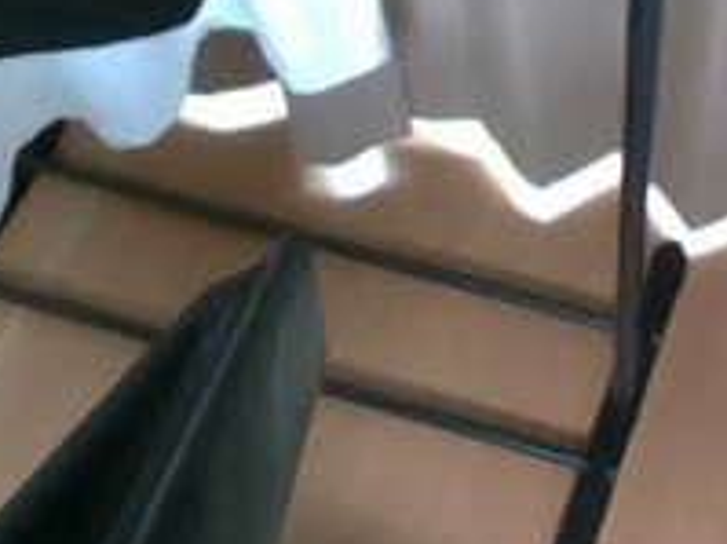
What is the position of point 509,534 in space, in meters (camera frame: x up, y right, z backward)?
(-0.272, 0.151, -1.205)

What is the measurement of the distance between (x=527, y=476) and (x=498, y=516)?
53 millimetres

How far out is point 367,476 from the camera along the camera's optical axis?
1255 mm

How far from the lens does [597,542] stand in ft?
3.899

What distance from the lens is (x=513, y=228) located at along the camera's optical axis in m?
1.359

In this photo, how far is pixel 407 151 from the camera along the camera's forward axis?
1.424 meters

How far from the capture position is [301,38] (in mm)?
1077

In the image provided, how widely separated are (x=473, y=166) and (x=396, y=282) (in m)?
0.171

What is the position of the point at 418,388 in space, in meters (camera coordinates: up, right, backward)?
(-0.127, 0.063, -1.297)

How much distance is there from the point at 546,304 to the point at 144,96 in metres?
0.482

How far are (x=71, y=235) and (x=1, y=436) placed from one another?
240 millimetres

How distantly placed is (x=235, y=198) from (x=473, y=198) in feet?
0.882

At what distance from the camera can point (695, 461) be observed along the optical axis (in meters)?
1.212

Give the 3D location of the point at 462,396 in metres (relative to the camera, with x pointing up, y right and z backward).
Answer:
(-0.135, 0.110, -1.288)

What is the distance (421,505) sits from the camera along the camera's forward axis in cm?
123.2

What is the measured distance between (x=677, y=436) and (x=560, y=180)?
33.7 centimetres

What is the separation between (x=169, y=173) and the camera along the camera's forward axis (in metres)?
1.449

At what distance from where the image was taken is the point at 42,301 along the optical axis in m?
1.353
